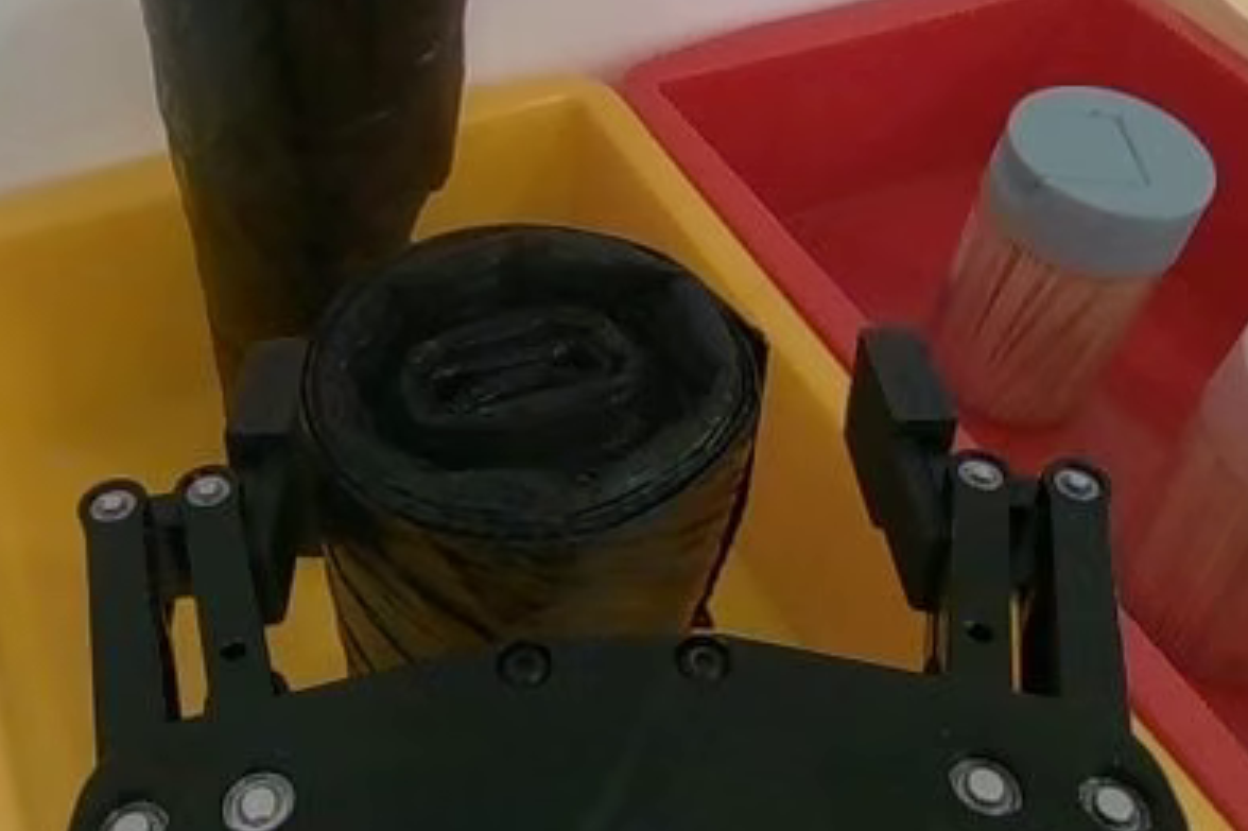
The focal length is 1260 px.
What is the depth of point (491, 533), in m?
0.14
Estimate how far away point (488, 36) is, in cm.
33.0
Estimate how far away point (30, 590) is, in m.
0.28
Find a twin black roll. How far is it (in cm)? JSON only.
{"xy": [307, 14], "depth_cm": 20.2}
